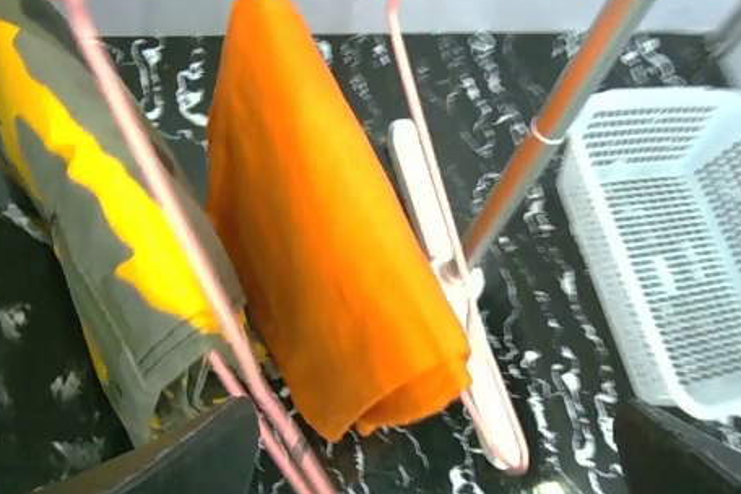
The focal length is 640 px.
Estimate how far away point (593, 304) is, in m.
0.685
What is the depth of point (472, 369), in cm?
59.7
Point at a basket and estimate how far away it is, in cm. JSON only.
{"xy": [730, 303], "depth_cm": 73.6}
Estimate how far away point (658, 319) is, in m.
0.700
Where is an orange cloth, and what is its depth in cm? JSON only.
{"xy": [355, 319], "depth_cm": 36.1}
